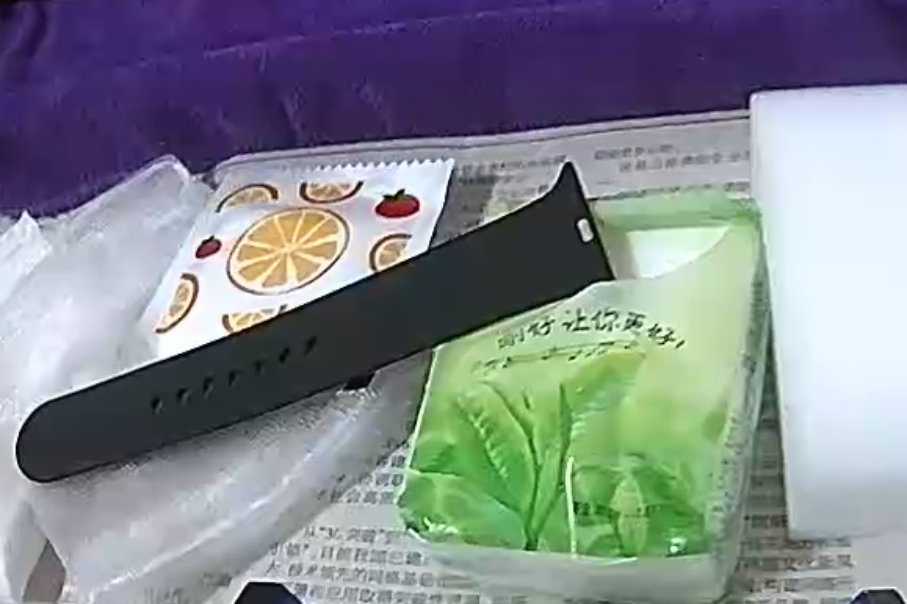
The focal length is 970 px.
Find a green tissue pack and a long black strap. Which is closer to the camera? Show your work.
Green tissue pack: at (589, 449), depth ≈ 15.3 cm
Long black strap: at (301, 348), depth ≈ 18.5 cm
Comparison: 15.3 < 18.5
Closer to the camera: green tissue pack
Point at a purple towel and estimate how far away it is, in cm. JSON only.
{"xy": [393, 43], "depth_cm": 20.5}
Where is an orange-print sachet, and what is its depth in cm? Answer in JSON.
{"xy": [292, 255], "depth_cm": 20.5}
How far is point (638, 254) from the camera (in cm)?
17.5
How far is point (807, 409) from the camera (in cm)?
15.4
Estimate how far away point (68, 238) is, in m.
0.218
